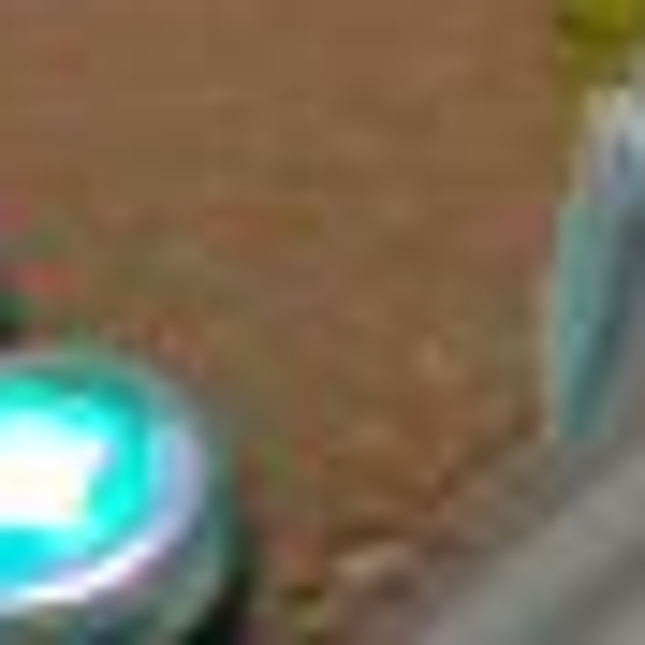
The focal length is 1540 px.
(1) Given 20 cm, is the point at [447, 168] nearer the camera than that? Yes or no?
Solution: no
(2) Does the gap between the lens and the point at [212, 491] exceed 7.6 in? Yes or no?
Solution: yes
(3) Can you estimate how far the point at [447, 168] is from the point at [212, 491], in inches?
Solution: Just about 5.1 in.
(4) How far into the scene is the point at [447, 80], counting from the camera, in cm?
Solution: Estimated at 38.9 cm.
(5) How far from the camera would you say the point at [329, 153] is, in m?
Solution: Depth: 0.374 m.
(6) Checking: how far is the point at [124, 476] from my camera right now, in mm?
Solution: Depth: 263 mm.
